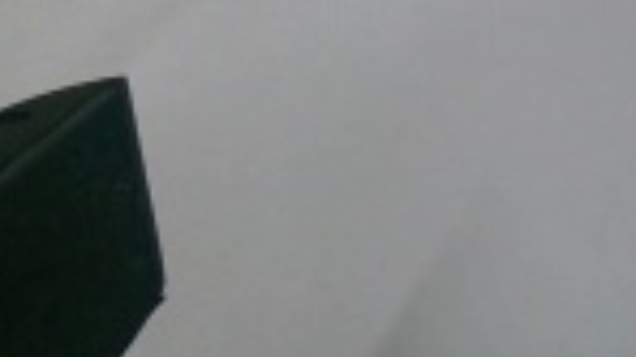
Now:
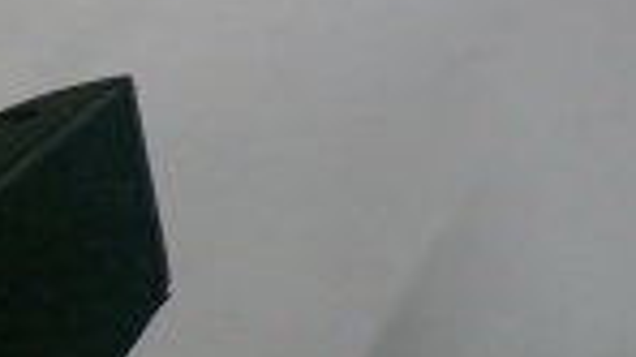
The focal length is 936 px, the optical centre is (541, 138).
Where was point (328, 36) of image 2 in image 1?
[356, 42]
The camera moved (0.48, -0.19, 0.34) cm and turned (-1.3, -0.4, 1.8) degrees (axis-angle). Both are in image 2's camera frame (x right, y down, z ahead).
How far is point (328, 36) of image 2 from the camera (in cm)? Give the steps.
Match in image 1: (356, 42)
Lens distortion: small
Without the rotation = (356, 42) rotated by (1.3, 0.4, -1.8) degrees = (359, 26)
Shift in x = 359 - 328 = 31 px
Pixels from centre = 359 - 541 = -182 px
Depth = (focal length * move right - pixels from centre * move ahead) / shift = (936 * 0.48 - (-182) * 0.34) / 31 = (449.28 - (-61.88)) / 31 = 511.16 / 31 = 16.5 cm
